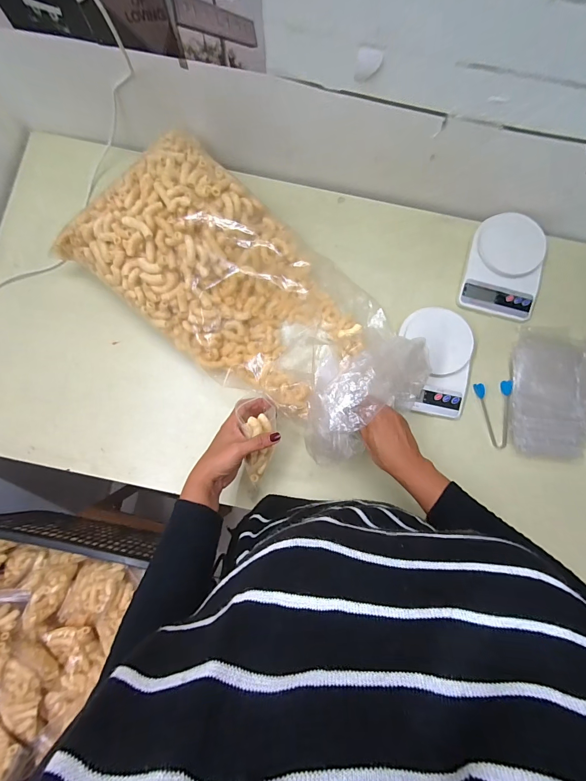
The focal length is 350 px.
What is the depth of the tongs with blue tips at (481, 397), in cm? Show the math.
Edge pixels: (499, 383), (505, 447)
True size ≈ 11.1 cm
Size in pixels = sqrt((505 - 499)^2 + (447 - 383)^2) = 64 px
Distance = focal length * true size / size in pixels = 350 * 11.1 / 64 = 60.7 cm
